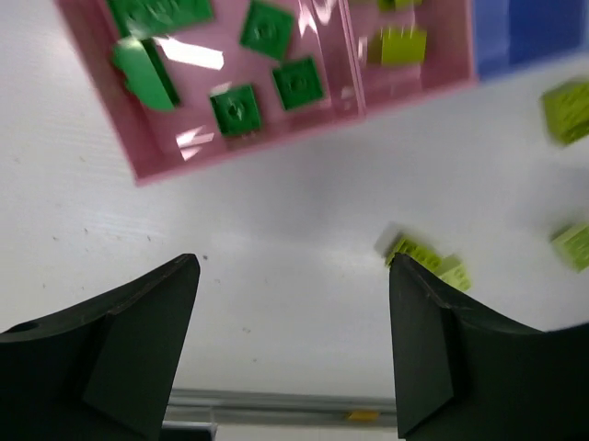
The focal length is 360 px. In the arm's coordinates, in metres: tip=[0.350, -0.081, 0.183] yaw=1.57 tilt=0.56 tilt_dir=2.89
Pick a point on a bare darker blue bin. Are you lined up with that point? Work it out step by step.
Bare darker blue bin: pixel (518, 32)
Spot straight below the gripper: (257, 178)
Offset right in the image ≈ 0.200 m
Offset up in the image ≈ 0.114 m
Image right, in the arm's axes = (cos(yaw), sin(yaw)) = (cos(1.57), sin(1.57)) = (0.001, 1.000)
Image up, in the arm's axes = (-sin(yaw), cos(yaw)) = (-1.000, 0.001)
Move = offset right × image right + offset up × image up = 0.200 × (0.001, 1.000) + 0.114 × (-1.000, 0.001) = (-0.114, 0.200) m
Target = tip + move = (0.350, -0.081) + (-0.114, 0.200) = (0.236, 0.119) m
Length of the move = √((-0.114)² + 0.200²) = 0.230 m
Lined up (within 0.02 m)? 0.230 ≥ 0.02, so no
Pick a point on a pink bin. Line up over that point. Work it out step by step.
Pink bin: pixel (203, 55)
Spot straight below the gripper: (257, 178)
Offset right in the image ≈ -0.037 m
Offset up in the image ≈ 0.094 m
Image right, in the arm's axes = (cos(yaw), sin(yaw)) = (cos(1.57), sin(1.57)) = (0.001, 1.000)
Image up, in the arm's axes = (-sin(yaw), cos(yaw)) = (-1.000, 0.001)
Move = offset right × image right + offset up × image up = -0.037 × (0.001, 1.000) + 0.094 × (-1.000, 0.001) = (-0.094, -0.037) m
Target = tip + move = (0.350, -0.081) + (-0.094, -0.037) = (0.256, -0.118) m
Length of the move = √((-0.094)² + (-0.037)²) = 0.101 m
Lined up before the move (within 0.02 m)? 0.101 ≥ 0.02, so no
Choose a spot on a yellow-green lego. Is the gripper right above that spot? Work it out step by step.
Yellow-green lego: pixel (571, 243)
Spot straight below the gripper: (257, 178)
Offset right in the image ≈ 0.301 m
Offset up in the image ≈ -0.066 m
Image right, in the arm's axes = (cos(yaw), sin(yaw)) = (cos(1.57), sin(1.57)) = (0.001, 1.000)
Image up, in the arm's axes = (-sin(yaw), cos(yaw)) = (-1.000, 0.001)
Move = offset right × image right + offset up × image up = 0.301 × (0.001, 1.000) + (-0.066) × (-1.000, 0.001) = (0.066, 0.301) m
Target = tip + move = (0.350, -0.081) + (0.066, 0.301) = (0.416, 0.220) m
Length of the move = √(0.066² + 0.301²) = 0.308 m
Lined up (within 0.02 m)? 0.308 ≥ 0.02, so no
